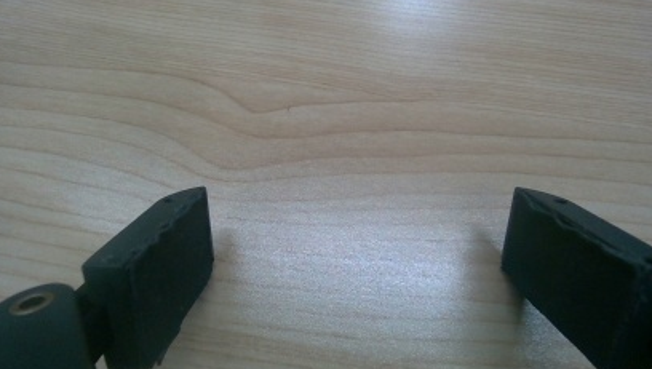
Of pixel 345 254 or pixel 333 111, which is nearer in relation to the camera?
pixel 345 254

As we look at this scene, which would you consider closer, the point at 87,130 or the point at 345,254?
the point at 345,254

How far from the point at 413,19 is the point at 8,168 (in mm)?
163

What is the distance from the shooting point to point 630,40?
0.14 metres

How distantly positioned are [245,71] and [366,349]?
10.8 cm

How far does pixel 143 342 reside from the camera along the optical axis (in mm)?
61

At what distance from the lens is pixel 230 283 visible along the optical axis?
0.10m

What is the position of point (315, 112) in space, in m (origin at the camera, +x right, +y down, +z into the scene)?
(-0.004, -0.026, 0.127)

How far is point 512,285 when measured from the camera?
9.9 cm

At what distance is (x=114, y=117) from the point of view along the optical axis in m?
0.13

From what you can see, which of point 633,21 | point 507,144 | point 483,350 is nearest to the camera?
point 483,350

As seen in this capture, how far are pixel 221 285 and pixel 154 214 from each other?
3.5 cm

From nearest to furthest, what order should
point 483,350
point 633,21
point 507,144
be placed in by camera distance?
point 483,350
point 507,144
point 633,21

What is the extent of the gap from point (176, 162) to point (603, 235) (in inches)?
4.60

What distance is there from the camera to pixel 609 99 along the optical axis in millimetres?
129

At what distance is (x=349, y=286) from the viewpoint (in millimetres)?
99

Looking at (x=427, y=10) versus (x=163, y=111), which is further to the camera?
(x=427, y=10)

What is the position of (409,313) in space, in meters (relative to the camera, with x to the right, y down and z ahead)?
(0.023, 0.036, 0.096)

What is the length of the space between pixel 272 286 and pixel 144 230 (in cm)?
4.3

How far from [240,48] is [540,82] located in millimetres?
120

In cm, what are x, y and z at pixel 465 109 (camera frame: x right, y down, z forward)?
(5.2, -2.8, 12.8)

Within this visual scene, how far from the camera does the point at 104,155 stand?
0.12 metres

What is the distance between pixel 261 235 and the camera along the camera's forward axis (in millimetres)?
106
